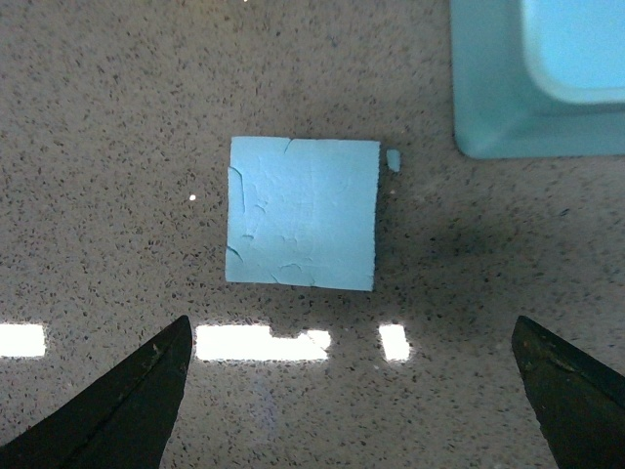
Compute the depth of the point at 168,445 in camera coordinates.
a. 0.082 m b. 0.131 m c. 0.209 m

c

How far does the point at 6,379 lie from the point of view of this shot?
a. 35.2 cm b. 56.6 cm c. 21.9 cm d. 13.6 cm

c

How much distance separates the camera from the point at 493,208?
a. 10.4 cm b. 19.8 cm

b

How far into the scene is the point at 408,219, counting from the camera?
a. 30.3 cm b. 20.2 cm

b

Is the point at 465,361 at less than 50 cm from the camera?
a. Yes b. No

a

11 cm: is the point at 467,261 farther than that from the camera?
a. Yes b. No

a

